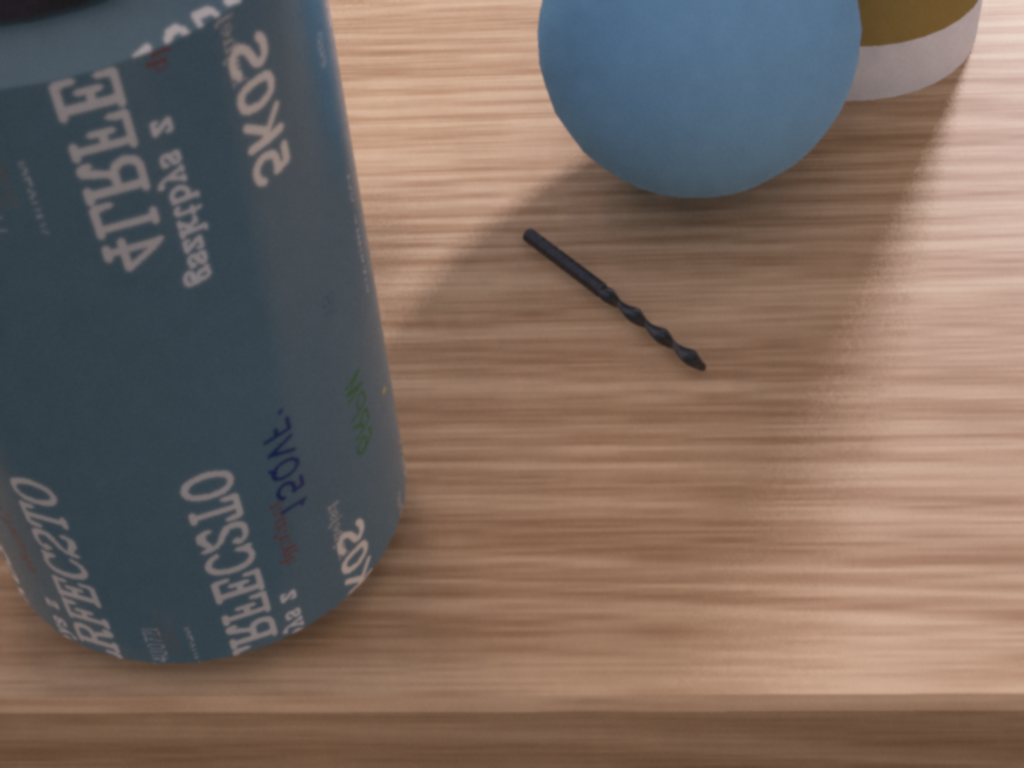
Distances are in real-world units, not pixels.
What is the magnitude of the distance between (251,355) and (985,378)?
153mm

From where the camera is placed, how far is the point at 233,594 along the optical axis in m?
0.263

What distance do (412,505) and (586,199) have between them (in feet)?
0.300

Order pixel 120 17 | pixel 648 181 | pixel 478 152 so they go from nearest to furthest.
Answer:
pixel 120 17, pixel 648 181, pixel 478 152

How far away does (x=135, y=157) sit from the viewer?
0.200 meters

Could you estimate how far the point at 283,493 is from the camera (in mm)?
253

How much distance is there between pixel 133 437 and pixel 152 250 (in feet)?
0.113

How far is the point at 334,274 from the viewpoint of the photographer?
0.240m

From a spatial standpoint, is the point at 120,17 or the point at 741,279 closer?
the point at 120,17

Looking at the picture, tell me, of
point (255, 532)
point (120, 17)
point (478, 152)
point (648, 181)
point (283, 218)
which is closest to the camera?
point (120, 17)

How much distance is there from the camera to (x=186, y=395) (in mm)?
230

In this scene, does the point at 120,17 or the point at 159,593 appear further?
the point at 159,593

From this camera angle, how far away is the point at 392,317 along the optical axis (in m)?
0.336

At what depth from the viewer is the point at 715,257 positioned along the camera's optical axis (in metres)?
0.343

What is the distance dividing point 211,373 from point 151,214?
0.030m

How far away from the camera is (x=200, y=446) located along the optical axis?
23.7 centimetres

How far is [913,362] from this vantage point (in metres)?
0.319

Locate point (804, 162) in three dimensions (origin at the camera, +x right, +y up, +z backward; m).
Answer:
(0.065, 0.049, -0.362)

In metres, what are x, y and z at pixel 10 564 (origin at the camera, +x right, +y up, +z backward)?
(-0.085, -0.030, -0.276)

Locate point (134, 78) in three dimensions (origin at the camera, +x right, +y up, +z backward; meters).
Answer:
(-0.045, 0.036, -0.193)

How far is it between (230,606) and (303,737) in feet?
0.102

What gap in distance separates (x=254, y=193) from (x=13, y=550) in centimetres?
8.7

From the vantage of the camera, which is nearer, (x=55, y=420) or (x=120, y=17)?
(x=120, y=17)
